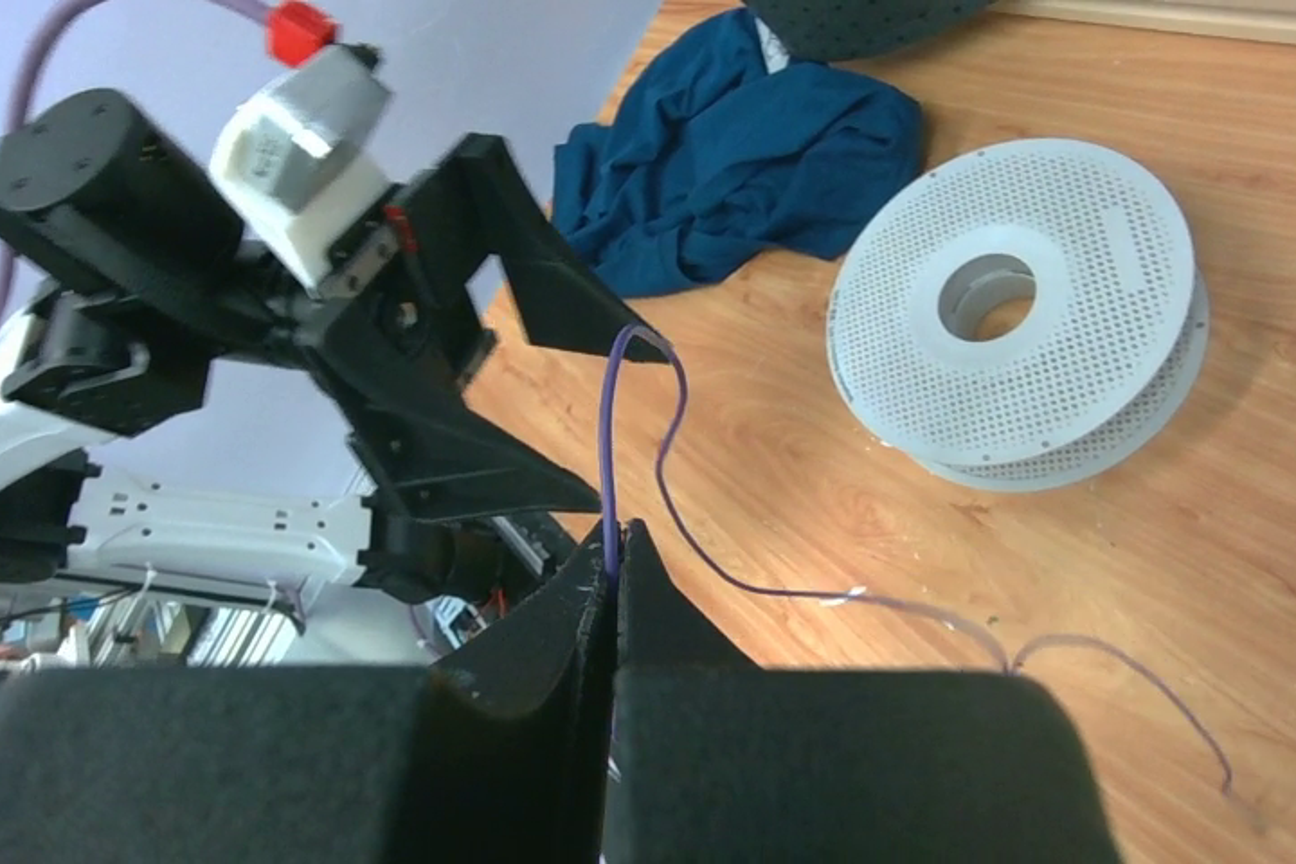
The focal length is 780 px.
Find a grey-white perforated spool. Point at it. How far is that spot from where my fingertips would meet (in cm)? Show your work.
Where the fingertips would meet: pixel (622, 529), depth ≈ 14.9 cm
Grey-white perforated spool: pixel (1044, 220), depth ≈ 43.0 cm
Ahead = object depth - fingertip depth = 43.0 - 14.9 = 28.1 cm
Right of the fingertips ≈ 22.5 cm
Down from the fingertips ≈ -13.5 cm
Straight-line distance = √(ahead² + right² + down²) = √(28.1² + 22.5² + (-13.5)²) = 38.4 cm
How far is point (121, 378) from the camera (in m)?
0.33
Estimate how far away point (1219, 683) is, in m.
0.38
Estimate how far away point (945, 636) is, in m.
0.46
